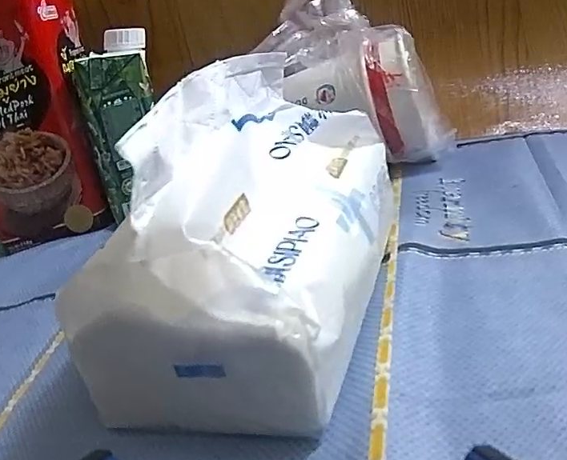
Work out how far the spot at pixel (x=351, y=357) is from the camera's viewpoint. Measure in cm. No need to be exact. It's about 20 centimeters away.
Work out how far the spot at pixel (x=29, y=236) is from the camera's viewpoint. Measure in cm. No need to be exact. It's about 40 centimeters away.
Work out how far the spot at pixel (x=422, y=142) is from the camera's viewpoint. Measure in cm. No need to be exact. It's about 36 centimeters away.
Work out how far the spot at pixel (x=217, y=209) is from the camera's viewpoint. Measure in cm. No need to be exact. It's about 19 centimeters away.
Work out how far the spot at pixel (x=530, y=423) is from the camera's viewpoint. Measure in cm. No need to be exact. It's about 15 centimeters away.
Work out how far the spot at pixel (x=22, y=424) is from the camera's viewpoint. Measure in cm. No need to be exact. It's about 21 centimeters away.
